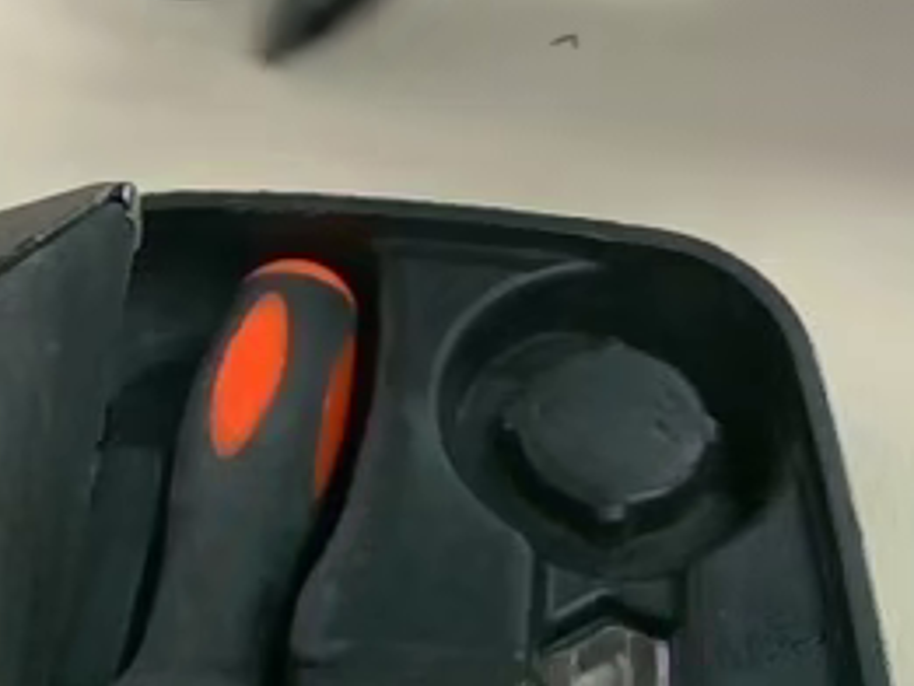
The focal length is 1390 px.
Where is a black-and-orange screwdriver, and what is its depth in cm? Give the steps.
Location: (267, 407)
Edge pixels: (157, 585), (286, 618)
Size in pixels = sqrt((286 - 157)**2 + (618 - 585)**2) = 133 px
Physical size ~ 2.0 cm
Distance from the camera = focal length * physical size / size in pixels = 1390 * 2.0 / 133 = 20.9 cm
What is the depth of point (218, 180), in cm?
29.3
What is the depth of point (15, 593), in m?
0.077
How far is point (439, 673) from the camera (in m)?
0.197
